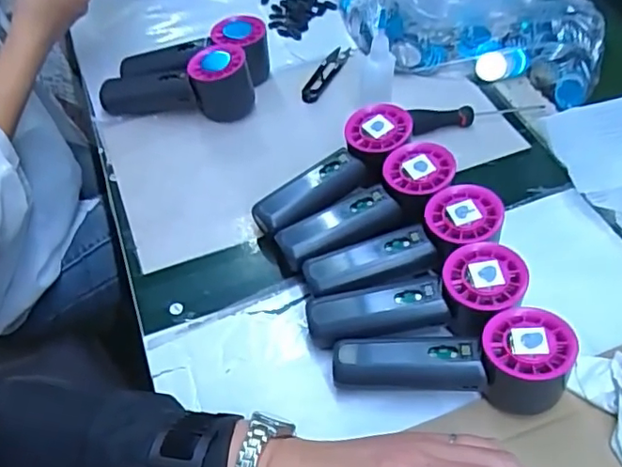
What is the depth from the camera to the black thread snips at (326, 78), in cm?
61.6
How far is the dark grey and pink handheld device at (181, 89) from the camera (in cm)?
57.9
